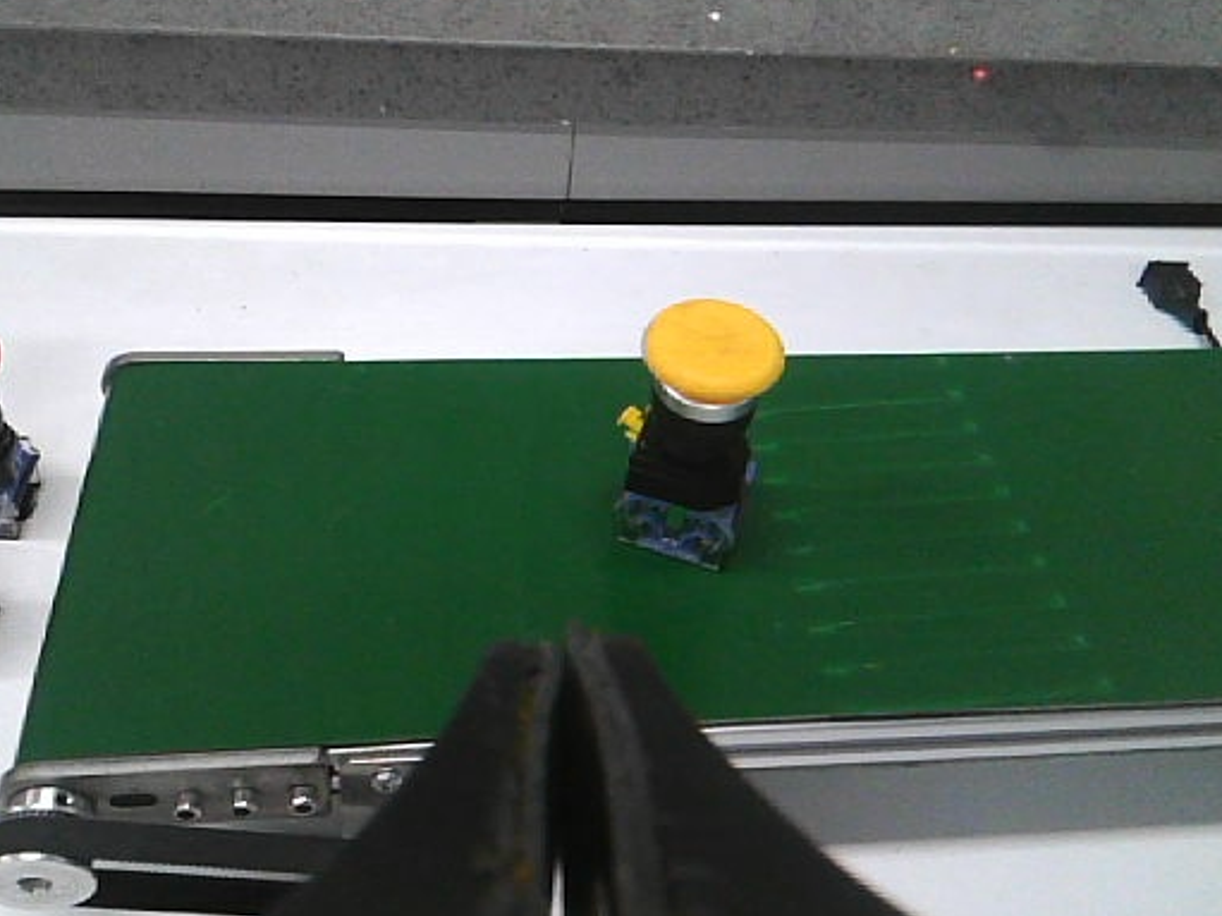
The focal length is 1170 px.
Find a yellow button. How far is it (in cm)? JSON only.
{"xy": [713, 350], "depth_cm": 31.4}
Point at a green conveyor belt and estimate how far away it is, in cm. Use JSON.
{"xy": [1048, 529], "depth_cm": 37.2}
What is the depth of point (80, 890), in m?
0.29
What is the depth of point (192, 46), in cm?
50.9
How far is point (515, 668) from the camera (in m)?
0.11
